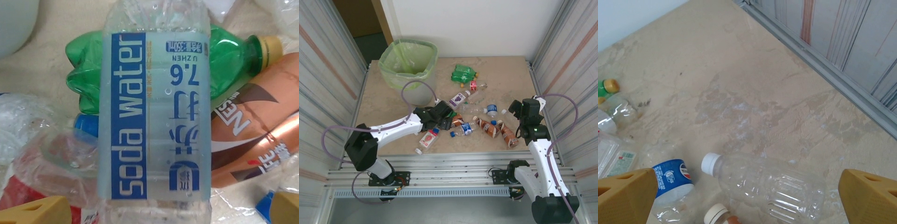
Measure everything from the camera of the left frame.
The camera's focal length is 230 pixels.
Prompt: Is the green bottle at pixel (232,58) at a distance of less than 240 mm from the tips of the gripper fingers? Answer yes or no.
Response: yes

